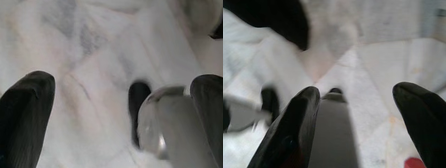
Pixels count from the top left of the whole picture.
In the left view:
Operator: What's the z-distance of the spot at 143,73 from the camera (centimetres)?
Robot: 64.4 centimetres.
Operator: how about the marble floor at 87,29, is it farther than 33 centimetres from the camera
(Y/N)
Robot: Y.
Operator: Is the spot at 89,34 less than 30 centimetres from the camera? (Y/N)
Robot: N.
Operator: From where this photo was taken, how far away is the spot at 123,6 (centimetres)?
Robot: 64.5 centimetres.
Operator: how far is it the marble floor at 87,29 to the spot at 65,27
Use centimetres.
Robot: 6.8 centimetres.
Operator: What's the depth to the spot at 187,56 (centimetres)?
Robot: 63.9 centimetres.
